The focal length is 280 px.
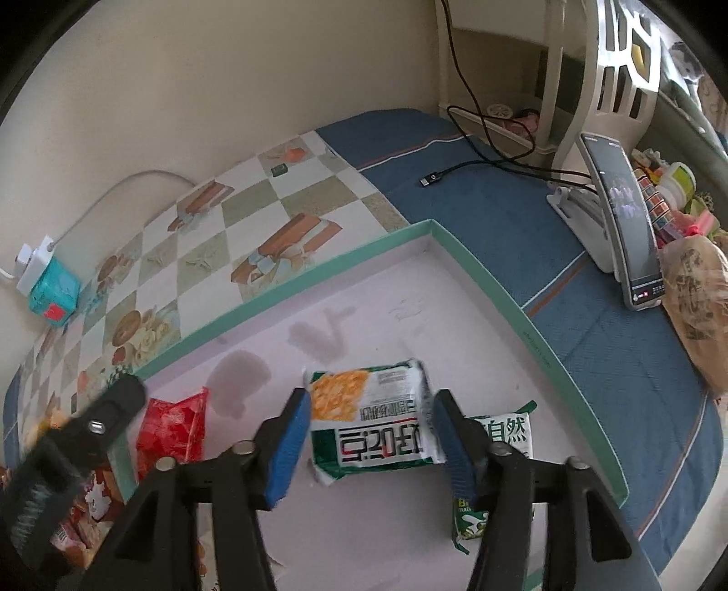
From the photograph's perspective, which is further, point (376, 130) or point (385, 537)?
point (376, 130)

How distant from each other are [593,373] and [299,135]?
0.44 m

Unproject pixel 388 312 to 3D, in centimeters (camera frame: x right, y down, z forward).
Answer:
(1.4, -0.5, 19.0)

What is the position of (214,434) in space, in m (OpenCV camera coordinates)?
(-0.106, 0.078, 0.160)

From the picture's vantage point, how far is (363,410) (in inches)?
5.24

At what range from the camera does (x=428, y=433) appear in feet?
0.41

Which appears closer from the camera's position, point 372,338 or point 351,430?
point 351,430

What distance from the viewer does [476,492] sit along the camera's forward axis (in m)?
0.06

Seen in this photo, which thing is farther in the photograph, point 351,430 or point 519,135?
point 519,135

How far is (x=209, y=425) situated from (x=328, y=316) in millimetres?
117

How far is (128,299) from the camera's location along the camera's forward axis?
0.787ft

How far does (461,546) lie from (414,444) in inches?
2.52

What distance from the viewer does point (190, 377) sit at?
0.18 meters

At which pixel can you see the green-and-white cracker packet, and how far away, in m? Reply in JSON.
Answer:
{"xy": [373, 430], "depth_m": 0.128}

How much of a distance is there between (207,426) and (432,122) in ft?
1.52

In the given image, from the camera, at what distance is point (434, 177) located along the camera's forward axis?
25.6cm

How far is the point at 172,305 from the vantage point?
222 mm

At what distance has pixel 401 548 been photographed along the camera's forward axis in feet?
0.39
